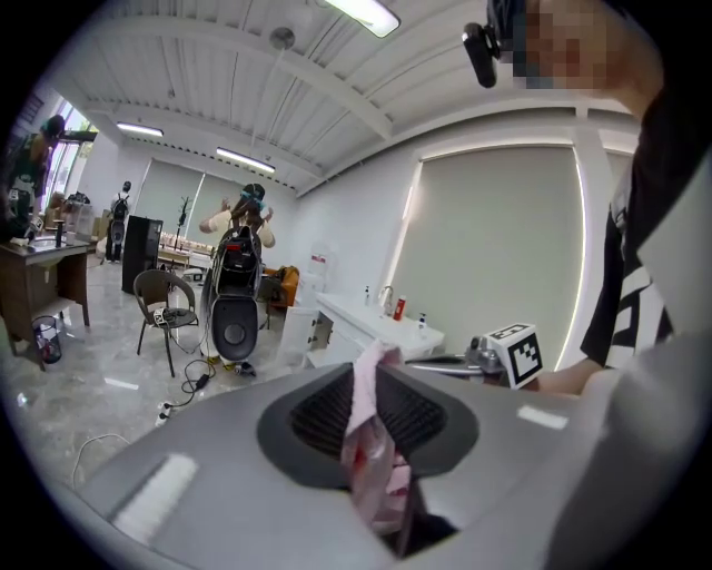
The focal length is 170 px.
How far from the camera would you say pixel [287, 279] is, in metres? 3.018 m
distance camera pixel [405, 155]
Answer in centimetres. 162.6 cm
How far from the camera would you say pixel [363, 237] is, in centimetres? 193.9 cm
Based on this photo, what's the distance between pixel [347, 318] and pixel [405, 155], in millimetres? 1922 mm
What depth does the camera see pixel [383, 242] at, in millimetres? 1691 mm
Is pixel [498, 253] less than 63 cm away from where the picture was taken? no
